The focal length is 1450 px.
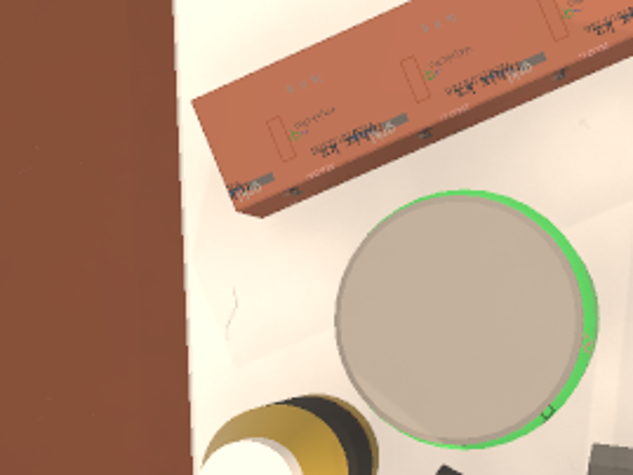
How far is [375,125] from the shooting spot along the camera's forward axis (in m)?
0.494

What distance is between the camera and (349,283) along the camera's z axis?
16.26 inches

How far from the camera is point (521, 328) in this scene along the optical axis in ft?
1.320

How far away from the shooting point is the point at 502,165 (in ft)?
1.717

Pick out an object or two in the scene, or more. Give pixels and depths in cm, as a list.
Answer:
- jar [467,318]: 40.5 cm

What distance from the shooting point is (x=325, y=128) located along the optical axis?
1.634ft
